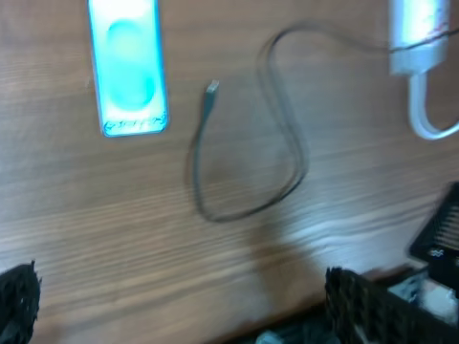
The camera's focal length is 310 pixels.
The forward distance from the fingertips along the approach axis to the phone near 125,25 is 28.7 centimeters.
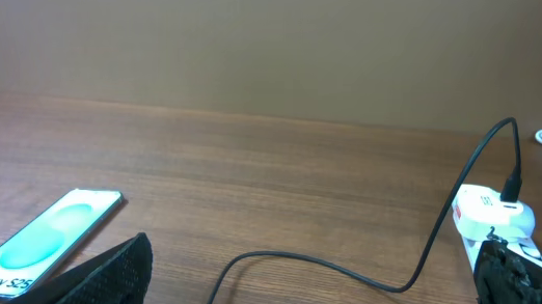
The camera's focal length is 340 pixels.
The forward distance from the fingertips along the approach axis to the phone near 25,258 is 15.9 centimeters.
